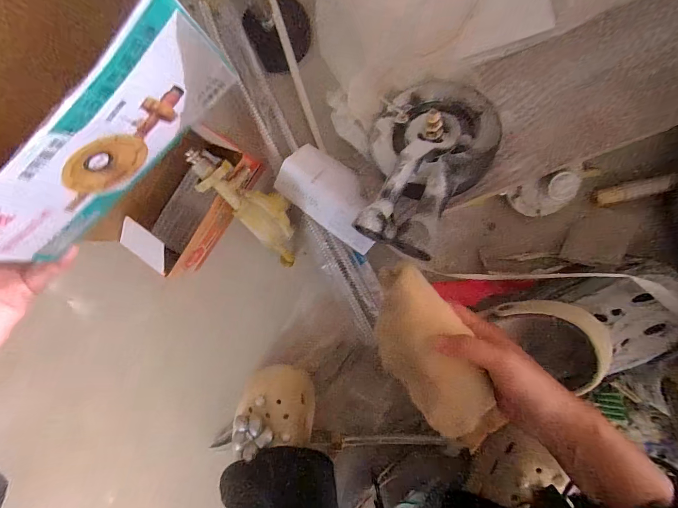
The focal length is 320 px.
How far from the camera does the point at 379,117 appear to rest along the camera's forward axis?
37.3 centimetres

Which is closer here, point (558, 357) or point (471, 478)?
point (558, 357)

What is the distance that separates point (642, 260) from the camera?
1.144ft

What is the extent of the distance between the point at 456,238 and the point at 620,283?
6.76 inches

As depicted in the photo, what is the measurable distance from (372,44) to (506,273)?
1.053 feet

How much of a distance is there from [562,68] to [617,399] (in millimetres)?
401

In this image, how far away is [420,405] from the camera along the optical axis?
27.3cm

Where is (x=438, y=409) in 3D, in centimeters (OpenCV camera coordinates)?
(8.2, 12.8, 26.4)

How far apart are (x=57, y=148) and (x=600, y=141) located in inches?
17.12

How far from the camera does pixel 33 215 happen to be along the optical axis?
17.6 cm

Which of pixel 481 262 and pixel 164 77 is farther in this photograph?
pixel 481 262

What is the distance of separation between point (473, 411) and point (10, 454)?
0.697m

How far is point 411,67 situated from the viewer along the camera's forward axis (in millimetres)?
371

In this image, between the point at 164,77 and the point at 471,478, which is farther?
the point at 471,478

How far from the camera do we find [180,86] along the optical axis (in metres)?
0.176

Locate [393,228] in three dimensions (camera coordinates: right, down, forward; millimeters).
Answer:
(49, -23, 288)

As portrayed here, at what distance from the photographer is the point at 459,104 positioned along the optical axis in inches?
13.76

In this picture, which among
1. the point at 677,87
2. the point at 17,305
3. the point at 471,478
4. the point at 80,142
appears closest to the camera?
the point at 80,142

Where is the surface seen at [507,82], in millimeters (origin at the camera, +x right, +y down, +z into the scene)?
(197, -200, 376)

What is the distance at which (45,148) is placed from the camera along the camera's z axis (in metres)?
0.146

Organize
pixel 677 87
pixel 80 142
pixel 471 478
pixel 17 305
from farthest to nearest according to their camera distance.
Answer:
pixel 471 478 > pixel 677 87 > pixel 17 305 > pixel 80 142

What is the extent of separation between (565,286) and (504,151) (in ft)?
0.564

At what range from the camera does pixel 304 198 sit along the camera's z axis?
396mm
